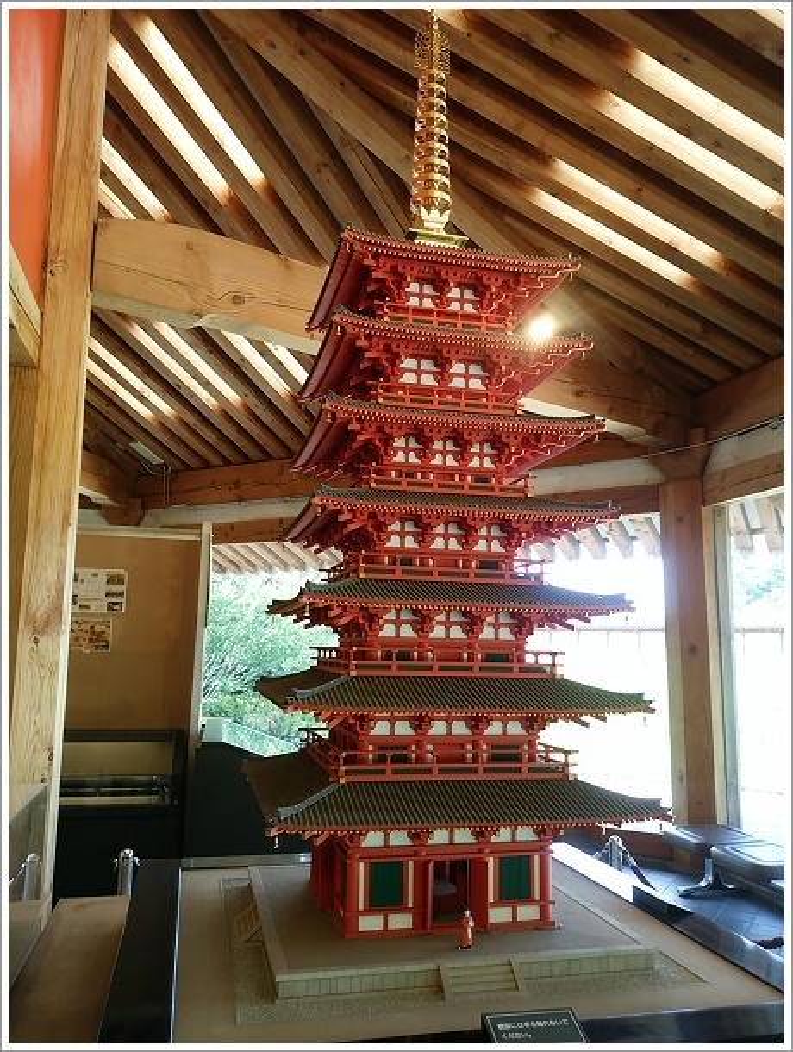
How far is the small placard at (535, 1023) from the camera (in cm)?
161.9
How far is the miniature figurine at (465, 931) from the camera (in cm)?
199.2
